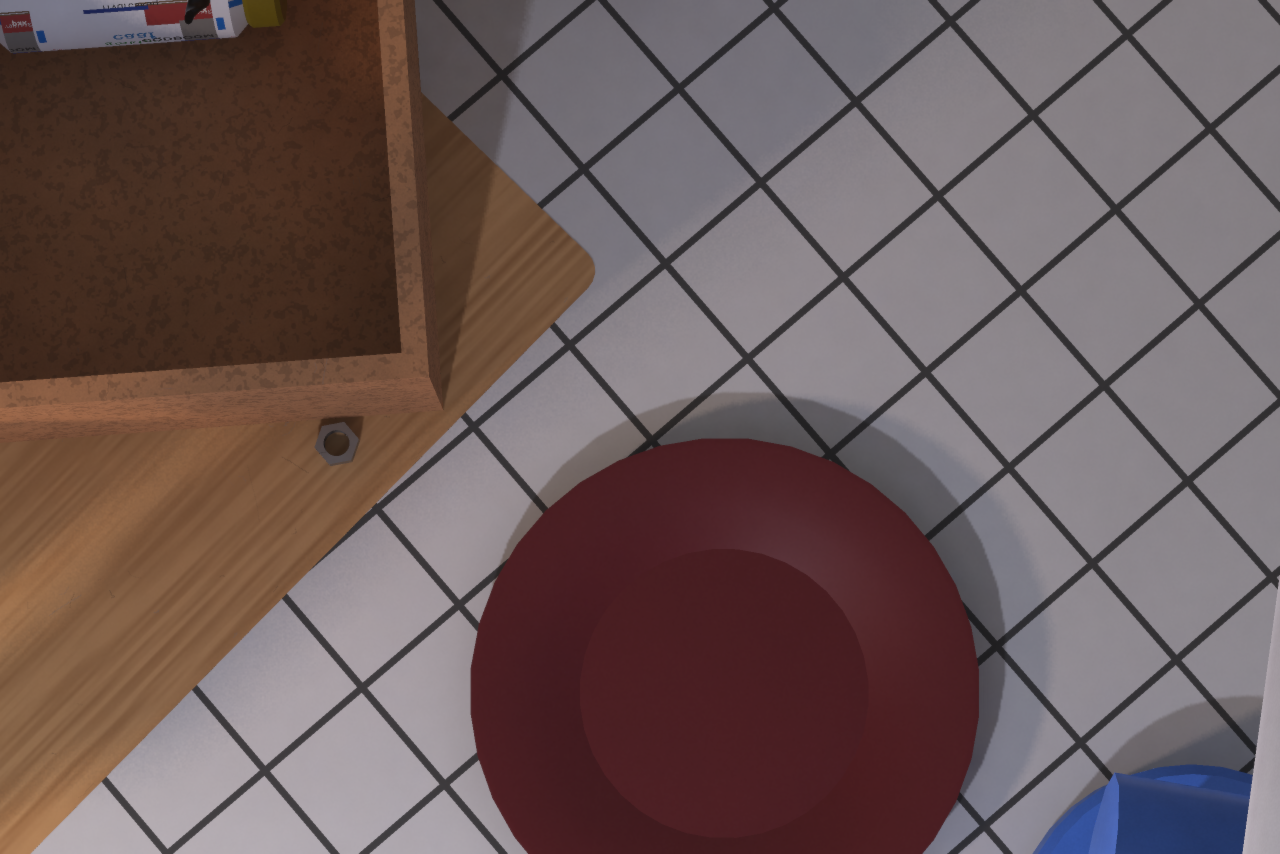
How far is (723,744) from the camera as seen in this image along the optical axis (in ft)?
5.871

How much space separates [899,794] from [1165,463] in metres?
0.176

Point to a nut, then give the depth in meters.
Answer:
(331,430), 1.798 meters

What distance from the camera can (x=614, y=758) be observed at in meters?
1.789

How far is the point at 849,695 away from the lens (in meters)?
1.791

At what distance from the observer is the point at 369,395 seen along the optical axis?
1.736m

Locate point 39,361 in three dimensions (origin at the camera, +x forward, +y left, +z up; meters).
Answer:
(1.807, 0.247, 0.027)

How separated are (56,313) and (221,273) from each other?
0.229 ft

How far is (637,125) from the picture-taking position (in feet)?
5.972

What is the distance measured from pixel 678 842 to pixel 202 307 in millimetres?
294

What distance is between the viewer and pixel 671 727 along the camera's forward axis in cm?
179.0

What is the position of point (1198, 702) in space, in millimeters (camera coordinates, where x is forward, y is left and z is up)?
(1795, -228, -113)

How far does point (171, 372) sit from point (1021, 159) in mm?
373

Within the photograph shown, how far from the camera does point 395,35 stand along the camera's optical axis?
170.2cm

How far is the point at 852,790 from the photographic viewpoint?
5.856ft
